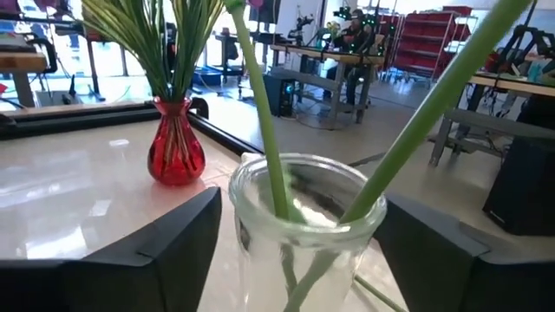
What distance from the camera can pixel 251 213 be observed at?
0.087 metres

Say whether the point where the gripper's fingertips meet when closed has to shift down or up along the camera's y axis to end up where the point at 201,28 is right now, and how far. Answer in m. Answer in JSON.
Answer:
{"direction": "up", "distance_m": 0.134}

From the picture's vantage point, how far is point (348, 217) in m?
0.090

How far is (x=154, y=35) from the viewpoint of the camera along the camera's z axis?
25.4 centimetres

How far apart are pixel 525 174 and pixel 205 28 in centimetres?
214.6

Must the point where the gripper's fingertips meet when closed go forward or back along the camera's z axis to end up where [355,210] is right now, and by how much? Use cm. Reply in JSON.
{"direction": "back", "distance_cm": 2.1}

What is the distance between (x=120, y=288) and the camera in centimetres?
4.6

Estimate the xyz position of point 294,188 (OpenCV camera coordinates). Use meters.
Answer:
(0.008, 0.015, 0.120)

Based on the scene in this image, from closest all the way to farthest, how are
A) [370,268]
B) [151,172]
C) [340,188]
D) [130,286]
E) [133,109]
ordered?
[130,286] < [340,188] < [370,268] < [151,172] < [133,109]

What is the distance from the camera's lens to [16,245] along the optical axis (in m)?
0.245

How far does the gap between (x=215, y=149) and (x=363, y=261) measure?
279mm

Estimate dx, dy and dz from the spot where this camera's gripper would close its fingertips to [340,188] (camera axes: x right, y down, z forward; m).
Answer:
(0.016, -0.004, 0.007)

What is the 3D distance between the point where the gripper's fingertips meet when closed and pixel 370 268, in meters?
0.198

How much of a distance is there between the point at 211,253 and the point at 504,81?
2.183 meters

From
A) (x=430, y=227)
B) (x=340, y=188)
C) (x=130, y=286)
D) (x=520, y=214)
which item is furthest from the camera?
(x=520, y=214)

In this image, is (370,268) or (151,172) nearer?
(370,268)

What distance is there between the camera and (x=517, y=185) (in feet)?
5.686

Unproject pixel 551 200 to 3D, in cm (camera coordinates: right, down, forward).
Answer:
(165.2, 28.1, 166.1)

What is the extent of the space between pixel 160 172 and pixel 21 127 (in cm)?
27.7

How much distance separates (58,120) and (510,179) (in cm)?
230.3

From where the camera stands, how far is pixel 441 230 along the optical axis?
0.071 m

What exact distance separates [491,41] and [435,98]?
16 millimetres

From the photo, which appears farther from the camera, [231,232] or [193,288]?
[231,232]

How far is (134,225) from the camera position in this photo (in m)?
0.281

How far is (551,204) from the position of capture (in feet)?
5.485

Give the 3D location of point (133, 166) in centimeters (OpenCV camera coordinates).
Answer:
(-19.6, 1.8, 38.7)
